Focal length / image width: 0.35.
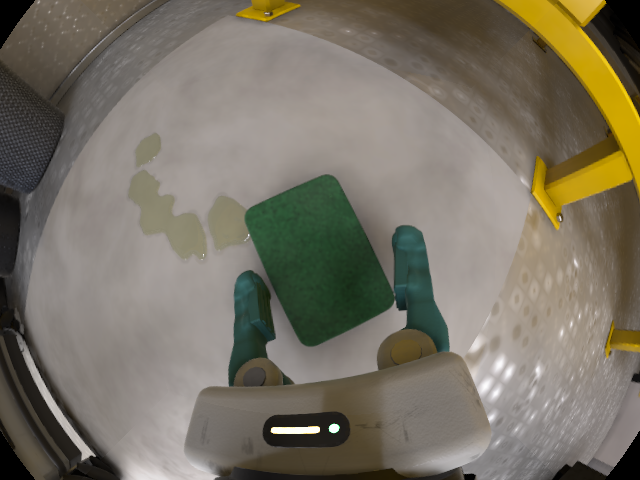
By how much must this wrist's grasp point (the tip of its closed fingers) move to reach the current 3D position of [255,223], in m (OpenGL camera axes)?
(-0.043, 0.023, -0.011)

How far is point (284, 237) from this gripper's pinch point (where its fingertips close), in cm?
3.1

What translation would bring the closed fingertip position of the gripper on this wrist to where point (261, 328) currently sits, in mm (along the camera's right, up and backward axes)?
(-30, -26, 30)

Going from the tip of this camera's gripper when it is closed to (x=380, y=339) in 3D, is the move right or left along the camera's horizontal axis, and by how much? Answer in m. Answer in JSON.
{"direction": "right", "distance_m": 0.043}

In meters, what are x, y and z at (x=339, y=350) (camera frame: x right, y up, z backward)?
(0.015, -0.083, -0.154)

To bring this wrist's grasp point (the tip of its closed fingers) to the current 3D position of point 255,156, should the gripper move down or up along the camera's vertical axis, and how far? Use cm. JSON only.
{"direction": "up", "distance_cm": 8.3}

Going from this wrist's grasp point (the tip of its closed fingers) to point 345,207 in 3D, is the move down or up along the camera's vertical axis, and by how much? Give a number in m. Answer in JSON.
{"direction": "up", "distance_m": 0.033}

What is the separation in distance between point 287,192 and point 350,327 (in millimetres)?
91

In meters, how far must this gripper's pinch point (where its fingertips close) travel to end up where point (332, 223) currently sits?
0.03

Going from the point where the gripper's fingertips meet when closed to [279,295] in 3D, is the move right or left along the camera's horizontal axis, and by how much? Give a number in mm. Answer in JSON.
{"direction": "left", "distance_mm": 27}

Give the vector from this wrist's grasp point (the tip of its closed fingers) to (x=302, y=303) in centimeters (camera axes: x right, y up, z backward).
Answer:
(-1.4, -2.4, -0.5)

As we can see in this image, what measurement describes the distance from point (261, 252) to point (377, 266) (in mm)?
70

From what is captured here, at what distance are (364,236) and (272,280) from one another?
0.200 feet

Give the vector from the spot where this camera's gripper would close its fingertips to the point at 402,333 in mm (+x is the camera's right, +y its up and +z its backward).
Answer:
(22, -16, 60)

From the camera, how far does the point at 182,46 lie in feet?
0.66

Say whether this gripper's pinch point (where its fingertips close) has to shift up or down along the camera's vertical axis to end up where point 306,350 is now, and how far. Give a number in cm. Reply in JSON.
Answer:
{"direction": "down", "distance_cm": 6.9}

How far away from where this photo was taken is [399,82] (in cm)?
19.4

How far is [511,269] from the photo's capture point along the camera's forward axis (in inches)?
6.69

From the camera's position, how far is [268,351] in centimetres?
15.2

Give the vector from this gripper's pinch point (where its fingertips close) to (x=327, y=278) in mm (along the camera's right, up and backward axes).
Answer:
(1, -9, -8)
